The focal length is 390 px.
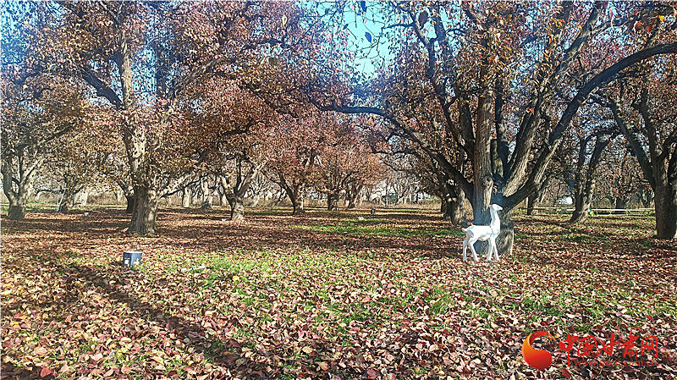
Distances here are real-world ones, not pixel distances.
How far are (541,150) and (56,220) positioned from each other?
2380cm

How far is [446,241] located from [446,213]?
502 inches

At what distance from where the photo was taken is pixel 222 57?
13984 millimetres

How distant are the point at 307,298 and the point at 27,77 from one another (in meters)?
15.2

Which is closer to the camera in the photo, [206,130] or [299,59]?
[299,59]

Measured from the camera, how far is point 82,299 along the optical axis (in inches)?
257

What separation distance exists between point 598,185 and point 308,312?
4200 cm

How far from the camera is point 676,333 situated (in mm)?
5066

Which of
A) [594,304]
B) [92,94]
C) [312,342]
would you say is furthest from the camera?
[92,94]

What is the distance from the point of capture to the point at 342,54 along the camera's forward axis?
40.7ft

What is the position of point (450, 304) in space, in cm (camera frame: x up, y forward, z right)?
(-191, 650, 187)

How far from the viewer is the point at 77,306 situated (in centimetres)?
616

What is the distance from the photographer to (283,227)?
67.1ft

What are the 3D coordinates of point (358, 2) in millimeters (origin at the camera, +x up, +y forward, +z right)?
(4139, 8617, 440)

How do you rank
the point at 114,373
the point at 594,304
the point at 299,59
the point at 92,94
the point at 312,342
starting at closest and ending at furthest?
the point at 114,373
the point at 312,342
the point at 594,304
the point at 299,59
the point at 92,94

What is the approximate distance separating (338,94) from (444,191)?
42.6ft

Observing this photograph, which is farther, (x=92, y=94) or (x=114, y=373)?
(x=92, y=94)

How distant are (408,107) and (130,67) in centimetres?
1044

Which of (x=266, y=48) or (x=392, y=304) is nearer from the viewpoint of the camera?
(x=392, y=304)

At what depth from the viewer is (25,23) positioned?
12.8 meters

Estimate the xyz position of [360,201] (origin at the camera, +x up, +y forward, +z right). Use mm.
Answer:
(-1959, 64375, 3568)

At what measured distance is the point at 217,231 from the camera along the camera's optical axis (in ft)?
58.5

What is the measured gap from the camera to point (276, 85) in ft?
43.1
